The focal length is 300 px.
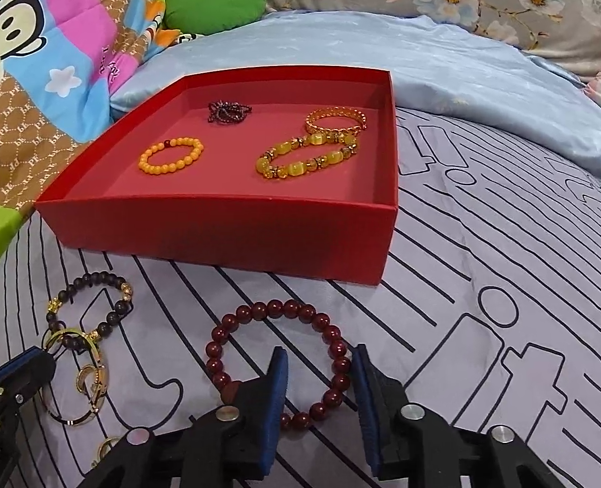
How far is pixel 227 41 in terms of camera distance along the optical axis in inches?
21.19

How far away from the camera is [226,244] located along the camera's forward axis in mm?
145

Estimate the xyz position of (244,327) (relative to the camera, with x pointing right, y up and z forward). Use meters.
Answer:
(-0.027, -0.039, 0.137)

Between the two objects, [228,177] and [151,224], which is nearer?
[151,224]

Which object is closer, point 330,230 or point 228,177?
point 330,230

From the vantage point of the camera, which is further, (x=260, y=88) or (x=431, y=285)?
(x=260, y=88)

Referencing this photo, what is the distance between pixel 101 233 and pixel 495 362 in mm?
234

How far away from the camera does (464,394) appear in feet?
0.344

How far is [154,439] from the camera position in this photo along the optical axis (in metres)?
0.061

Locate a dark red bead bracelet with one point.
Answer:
(271, 308)

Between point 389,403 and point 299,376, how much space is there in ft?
0.172

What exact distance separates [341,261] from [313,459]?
0.286 ft

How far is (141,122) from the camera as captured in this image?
262mm

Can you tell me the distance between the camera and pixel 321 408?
106 mm

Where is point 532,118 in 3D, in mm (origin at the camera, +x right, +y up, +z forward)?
(277, 168, 263)

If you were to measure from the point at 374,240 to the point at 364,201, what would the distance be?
0.242ft

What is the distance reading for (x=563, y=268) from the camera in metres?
0.144

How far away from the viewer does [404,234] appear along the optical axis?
0.562 ft
